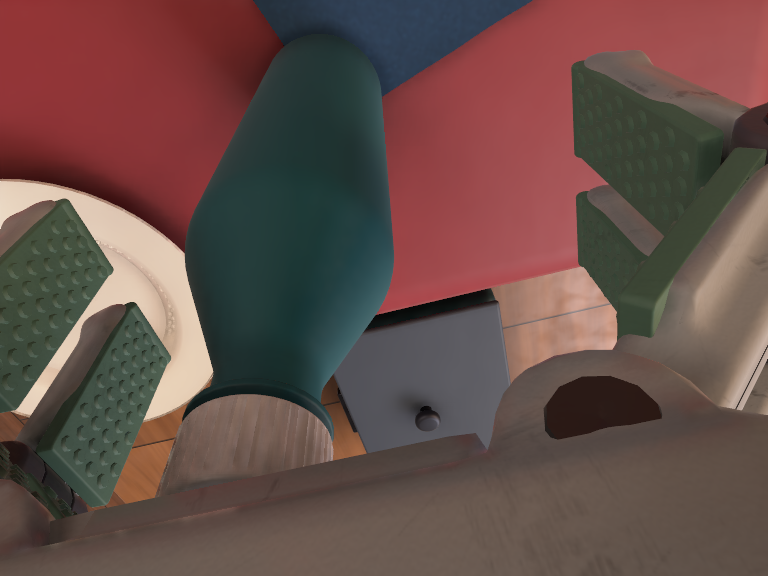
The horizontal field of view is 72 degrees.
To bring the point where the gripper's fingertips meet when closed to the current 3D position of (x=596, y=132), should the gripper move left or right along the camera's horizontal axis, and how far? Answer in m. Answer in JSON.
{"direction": "right", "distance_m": 0.052}

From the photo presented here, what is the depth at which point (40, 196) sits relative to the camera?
263 millimetres

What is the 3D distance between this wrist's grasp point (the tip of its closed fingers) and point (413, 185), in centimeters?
17.2

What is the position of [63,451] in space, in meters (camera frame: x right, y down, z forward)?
(-0.061, 0.031, 0.102)

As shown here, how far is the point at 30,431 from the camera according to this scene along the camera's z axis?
0.10 metres

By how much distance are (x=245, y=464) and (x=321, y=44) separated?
194 millimetres

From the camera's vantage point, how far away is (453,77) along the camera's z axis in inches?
10.25

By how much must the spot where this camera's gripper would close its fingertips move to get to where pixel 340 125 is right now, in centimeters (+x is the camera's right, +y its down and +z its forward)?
(-0.3, -3.5, 3.0)

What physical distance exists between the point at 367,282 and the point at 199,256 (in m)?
0.04

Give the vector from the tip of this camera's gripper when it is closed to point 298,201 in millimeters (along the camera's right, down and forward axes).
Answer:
(-9, -6, -7)

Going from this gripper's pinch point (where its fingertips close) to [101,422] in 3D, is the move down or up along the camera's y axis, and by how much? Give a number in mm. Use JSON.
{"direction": "down", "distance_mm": 42}

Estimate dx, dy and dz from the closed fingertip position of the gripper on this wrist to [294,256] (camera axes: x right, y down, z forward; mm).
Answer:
(-9, 7, -14)

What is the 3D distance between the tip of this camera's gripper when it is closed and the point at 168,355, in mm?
60

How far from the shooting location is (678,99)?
8.1cm

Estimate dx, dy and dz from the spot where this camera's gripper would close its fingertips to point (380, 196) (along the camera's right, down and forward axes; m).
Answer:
(0.009, -0.012, 0.018)

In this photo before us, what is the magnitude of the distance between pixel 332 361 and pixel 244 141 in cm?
7.2

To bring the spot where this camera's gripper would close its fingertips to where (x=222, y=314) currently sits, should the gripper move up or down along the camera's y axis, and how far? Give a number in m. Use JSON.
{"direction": "down", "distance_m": 0.019}

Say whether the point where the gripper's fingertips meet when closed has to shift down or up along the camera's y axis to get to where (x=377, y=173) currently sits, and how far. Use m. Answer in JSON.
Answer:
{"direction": "up", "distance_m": 0.020}

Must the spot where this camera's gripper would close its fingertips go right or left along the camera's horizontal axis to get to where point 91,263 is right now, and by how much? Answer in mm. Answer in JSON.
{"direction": "left", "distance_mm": 57}

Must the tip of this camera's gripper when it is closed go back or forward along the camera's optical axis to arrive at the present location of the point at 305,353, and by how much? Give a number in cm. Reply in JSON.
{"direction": "back", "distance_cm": 2.2}
